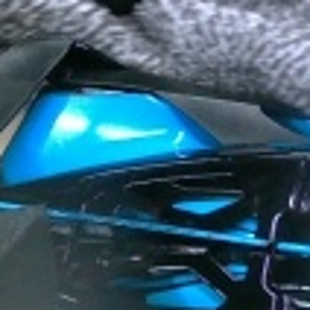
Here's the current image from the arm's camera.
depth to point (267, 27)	11.7 cm.
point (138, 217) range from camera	10.2 cm.
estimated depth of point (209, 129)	11.0 cm.
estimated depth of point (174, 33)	12.7 cm.
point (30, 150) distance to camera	11.6 cm.
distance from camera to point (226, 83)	12.1 cm.
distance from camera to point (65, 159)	11.5 cm.
